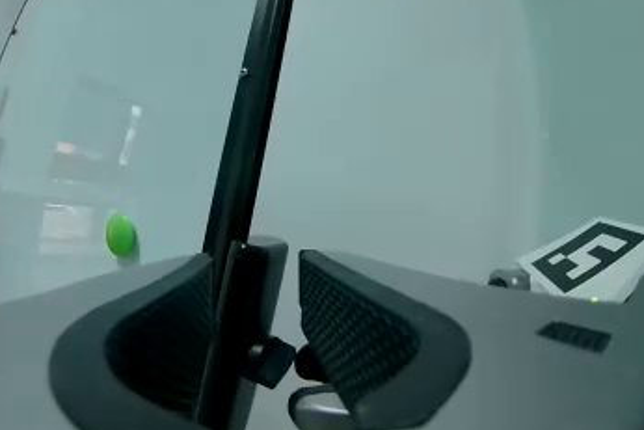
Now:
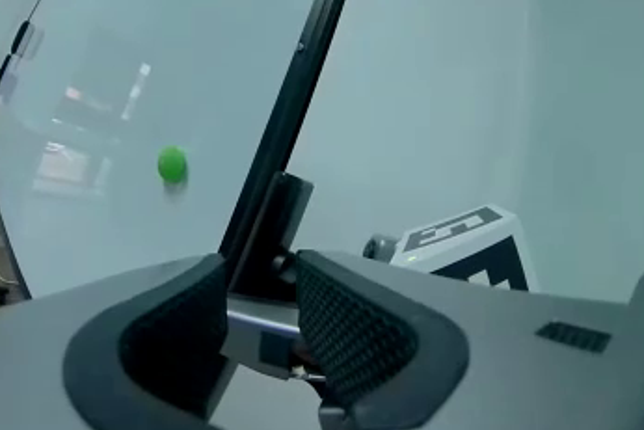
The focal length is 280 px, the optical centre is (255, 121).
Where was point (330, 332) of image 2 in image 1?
on the gripper
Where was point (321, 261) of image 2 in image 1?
on the gripper
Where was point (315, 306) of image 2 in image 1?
on the gripper
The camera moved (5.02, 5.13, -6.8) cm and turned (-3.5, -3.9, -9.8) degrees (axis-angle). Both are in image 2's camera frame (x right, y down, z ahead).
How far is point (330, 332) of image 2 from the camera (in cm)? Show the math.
In image 1: it moves with the camera, so can't triangulate
Depth ≈ 8.4 cm
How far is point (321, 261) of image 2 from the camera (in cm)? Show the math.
In image 1: it moves with the camera, so can't triangulate
Depth ≈ 9.6 cm
